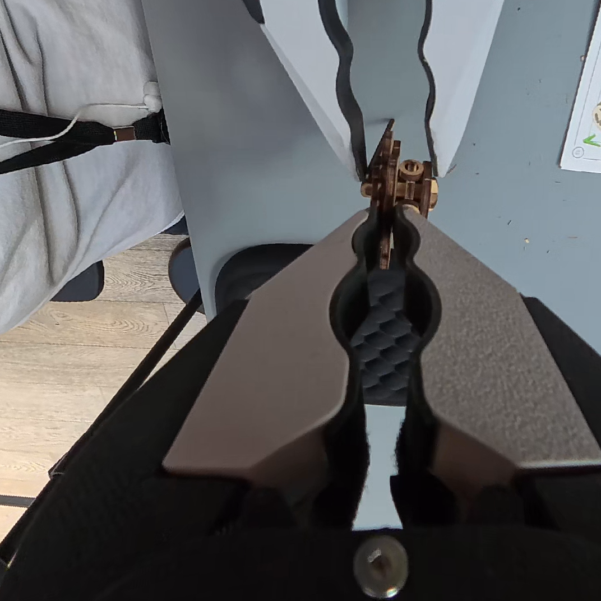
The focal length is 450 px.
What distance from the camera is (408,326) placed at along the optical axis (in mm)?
303

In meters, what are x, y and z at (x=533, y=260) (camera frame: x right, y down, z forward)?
(0.153, -0.026, 0.270)

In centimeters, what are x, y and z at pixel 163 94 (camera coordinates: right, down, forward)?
(-8.0, -12.8, 28.5)

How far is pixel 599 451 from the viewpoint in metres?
0.061

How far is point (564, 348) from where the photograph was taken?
77 mm

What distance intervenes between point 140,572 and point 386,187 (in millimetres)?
123

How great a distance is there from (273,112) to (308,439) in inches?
9.47

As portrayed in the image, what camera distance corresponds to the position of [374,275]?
0.289 metres

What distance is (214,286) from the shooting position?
1.156 ft

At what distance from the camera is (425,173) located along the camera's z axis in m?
0.152

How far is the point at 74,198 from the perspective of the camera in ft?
1.154

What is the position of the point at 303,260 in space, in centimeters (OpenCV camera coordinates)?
(0.2, -1.0, 11.0)

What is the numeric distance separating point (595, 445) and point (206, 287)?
31.5cm

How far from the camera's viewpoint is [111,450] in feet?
0.249

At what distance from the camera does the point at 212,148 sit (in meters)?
0.295

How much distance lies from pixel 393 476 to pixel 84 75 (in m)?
0.369
